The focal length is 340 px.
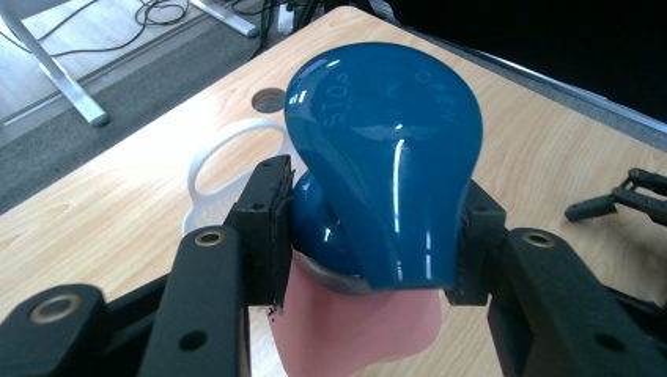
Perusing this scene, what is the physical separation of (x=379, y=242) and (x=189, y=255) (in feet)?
0.13

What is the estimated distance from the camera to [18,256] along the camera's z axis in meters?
0.34

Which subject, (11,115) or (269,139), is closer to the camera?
(269,139)

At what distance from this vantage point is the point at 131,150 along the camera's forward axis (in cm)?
41.3

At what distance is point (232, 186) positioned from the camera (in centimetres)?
27.1

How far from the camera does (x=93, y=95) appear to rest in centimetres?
140.1

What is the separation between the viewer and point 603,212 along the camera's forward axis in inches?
12.96

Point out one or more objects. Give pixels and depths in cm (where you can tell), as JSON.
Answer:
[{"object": "glossy blue cap", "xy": [386, 157], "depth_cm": 7.4}, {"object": "white handle", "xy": [216, 161]}, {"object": "pink bottle", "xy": [354, 330]}]

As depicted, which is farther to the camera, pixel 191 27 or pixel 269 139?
pixel 191 27

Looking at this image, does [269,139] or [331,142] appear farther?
[269,139]

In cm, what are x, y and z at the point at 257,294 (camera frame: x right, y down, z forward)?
(-1.9, 2.6, 8.4)

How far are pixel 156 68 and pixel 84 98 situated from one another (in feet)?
1.01

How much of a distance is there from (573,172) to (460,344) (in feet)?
0.80

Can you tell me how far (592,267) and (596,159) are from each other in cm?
14.3

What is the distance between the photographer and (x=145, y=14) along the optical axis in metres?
1.71

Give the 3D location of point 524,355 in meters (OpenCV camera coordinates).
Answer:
(0.037, 0.033, 0.066)

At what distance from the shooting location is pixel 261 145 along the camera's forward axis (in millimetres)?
414

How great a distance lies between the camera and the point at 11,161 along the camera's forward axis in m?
1.22
